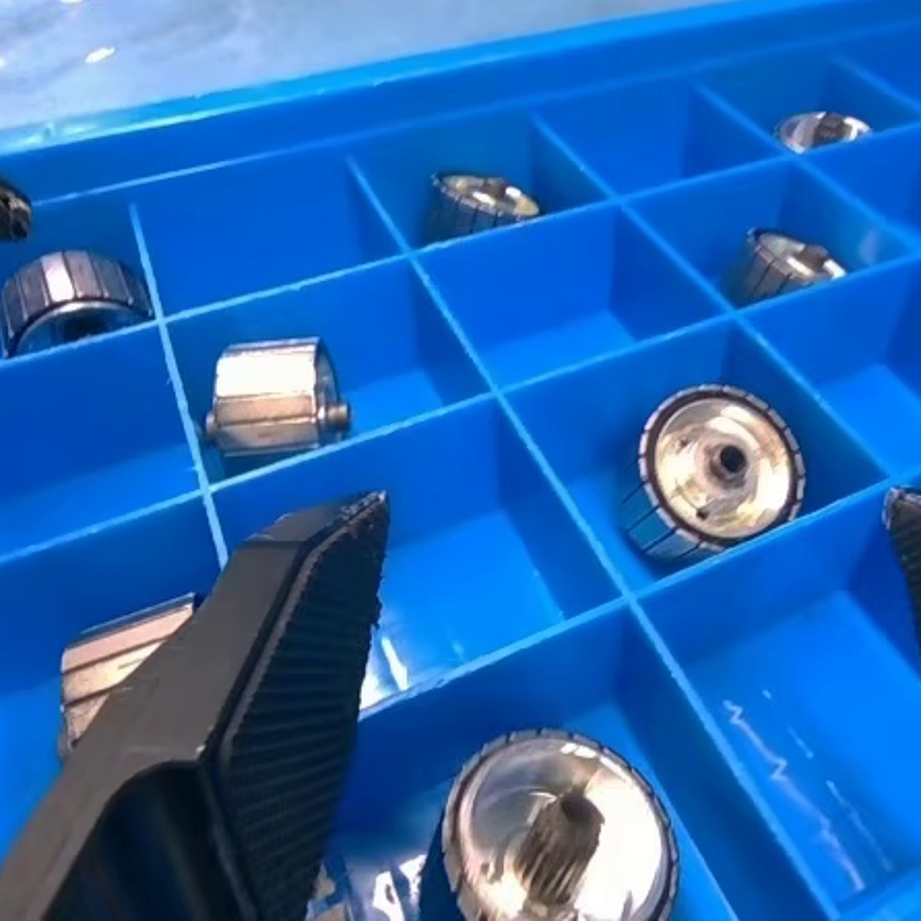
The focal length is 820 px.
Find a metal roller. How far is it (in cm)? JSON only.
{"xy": [550, 833], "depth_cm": 10.8}
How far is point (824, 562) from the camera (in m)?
0.150
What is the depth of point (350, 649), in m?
0.087
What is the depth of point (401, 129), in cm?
19.4
